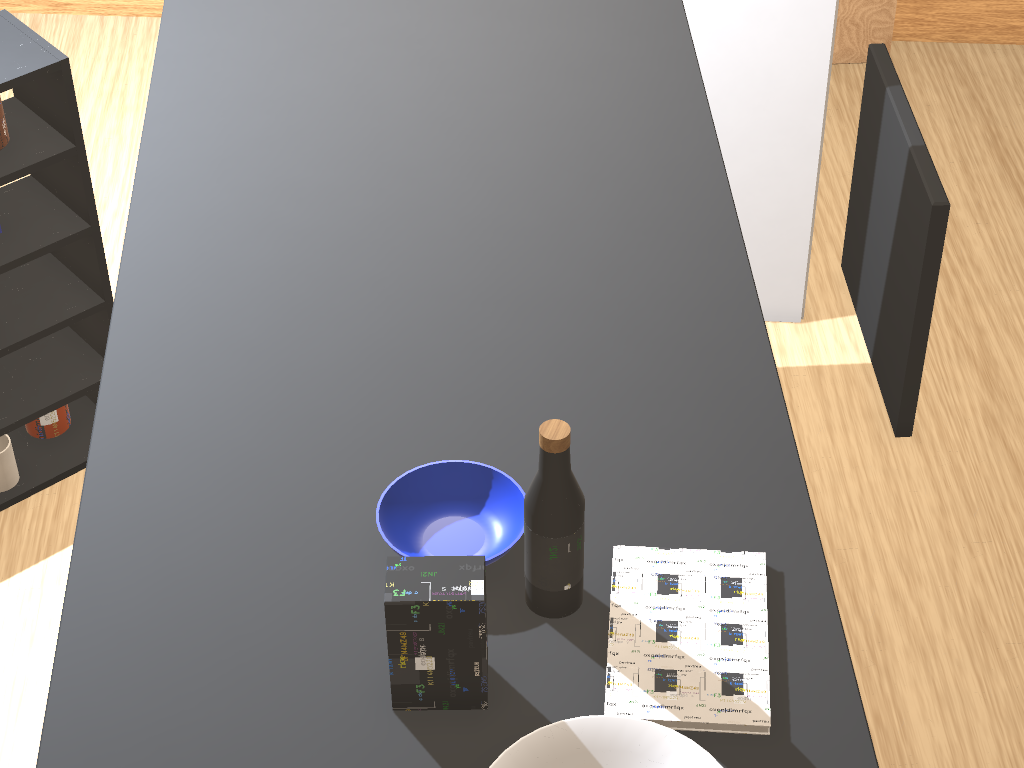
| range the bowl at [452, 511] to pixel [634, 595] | 0.23 metres |
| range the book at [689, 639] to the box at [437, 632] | 0.28 metres |
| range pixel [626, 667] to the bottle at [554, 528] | 0.16 metres |
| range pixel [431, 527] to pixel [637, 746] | 0.37 metres |
